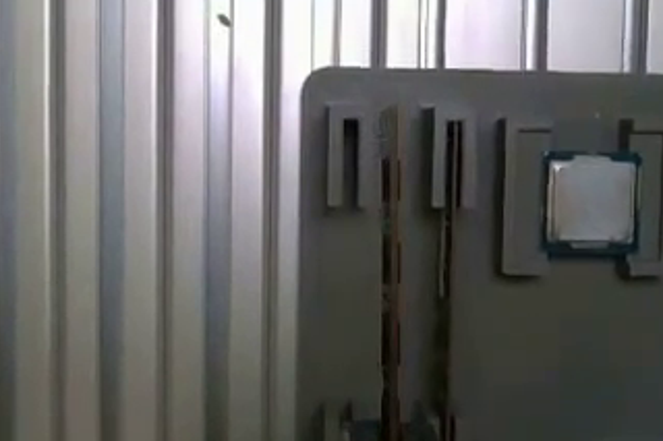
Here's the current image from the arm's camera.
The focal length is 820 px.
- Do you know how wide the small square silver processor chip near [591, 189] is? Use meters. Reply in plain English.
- Edge to edge, the small square silver processor chip near [591, 189] spans 0.034 meters.
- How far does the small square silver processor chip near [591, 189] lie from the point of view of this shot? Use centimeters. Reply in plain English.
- In camera coordinates, the small square silver processor chip near [591, 189] has a depth of 29.3 centimeters.
